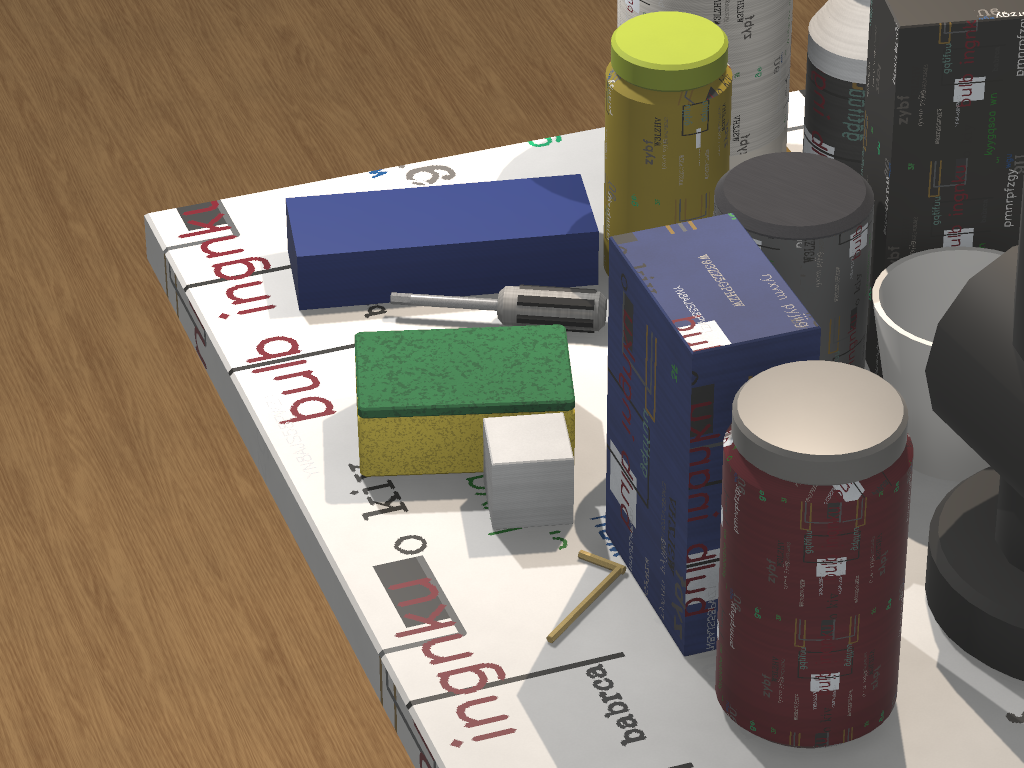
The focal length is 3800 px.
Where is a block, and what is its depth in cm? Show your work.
Location: (441, 240)
Edge pixels: (288, 254), (597, 228)
Size in pixels = sqrt((597 - 288)^2 + (254 - 228)^2) = 310 px
Real size: about 15.3 cm
Distance from the camera = focal length * real size / size in pixels = 3800 * 15.3 / 310 = 187.5 cm
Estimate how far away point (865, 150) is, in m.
1.795
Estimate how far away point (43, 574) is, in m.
2.766
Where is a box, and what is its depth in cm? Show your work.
Location: (681, 397)
Edge pixels: (710, 650), (715, 216)
Size in pixels = sqrt((715 - 710)^2 + (650 - 216)^2) = 434 px
Real size: about 18.8 cm
Distance from the camera = focal length * real size / size in pixels = 3800 * 18.8 / 434 = 164.6 cm
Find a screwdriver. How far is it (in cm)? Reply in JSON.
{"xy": [528, 306], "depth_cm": 184.9}
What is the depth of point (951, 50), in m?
1.718
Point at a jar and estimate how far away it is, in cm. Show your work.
Location: (664, 122)
Edge pixels: (605, 143), (729, 144)
Size in pixels = sqrt((729 - 605)^2 + (144 - 143)^2) = 124 px
Real size: about 6.0 cm
Distance from the camera = focal length * real size / size in pixels = 3800 * 6.0 / 124 = 183.9 cm
